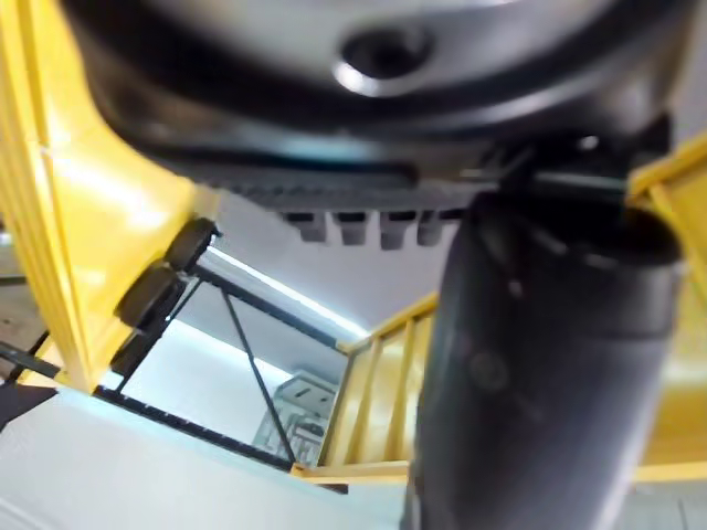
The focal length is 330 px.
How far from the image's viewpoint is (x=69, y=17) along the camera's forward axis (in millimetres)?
43

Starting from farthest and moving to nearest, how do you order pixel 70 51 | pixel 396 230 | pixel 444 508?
pixel 70 51 → pixel 396 230 → pixel 444 508

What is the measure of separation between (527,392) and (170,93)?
71mm

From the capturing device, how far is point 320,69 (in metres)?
0.048

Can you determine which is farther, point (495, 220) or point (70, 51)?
point (70, 51)

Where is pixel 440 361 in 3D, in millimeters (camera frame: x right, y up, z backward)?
(14, -16, -66)

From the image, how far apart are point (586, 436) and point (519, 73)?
55mm

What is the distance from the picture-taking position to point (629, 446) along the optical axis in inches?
2.01

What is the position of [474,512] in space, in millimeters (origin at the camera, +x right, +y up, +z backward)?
(21, -46, -66)

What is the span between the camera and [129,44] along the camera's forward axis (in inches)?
1.77

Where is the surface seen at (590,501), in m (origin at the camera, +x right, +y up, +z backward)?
(0.035, -0.035, -0.052)

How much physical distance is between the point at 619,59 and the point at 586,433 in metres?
0.055

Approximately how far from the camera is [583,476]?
5.2 centimetres

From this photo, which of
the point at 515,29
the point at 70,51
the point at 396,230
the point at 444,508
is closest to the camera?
the point at 515,29

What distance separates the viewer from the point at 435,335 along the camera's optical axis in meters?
0.068

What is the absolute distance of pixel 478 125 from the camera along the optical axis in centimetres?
5.0

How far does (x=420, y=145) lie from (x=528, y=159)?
18 mm

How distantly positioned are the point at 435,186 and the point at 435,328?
0.028 m

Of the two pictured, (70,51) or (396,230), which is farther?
(70,51)

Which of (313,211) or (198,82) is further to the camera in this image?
(313,211)

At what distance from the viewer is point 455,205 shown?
0.074 meters

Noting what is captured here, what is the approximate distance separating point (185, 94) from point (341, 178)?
27mm

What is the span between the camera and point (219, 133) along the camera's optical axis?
53mm
